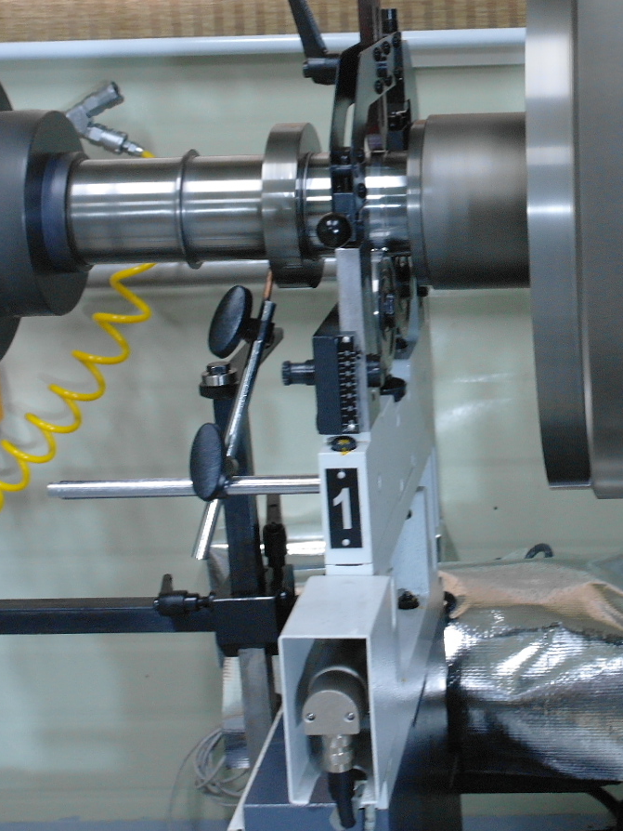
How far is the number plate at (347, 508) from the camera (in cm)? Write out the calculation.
Opposite edges: (341, 467), (346, 549)
Real span ≈ 4.6 cm
Apparent span = √((346 - 341)² + (549 - 467)²) = 82 px
Focal length ≈ 1630 px
Distance from the camera = focal length · real span / apparent span = 1630 · 4.6 / 82 = 91.4 cm
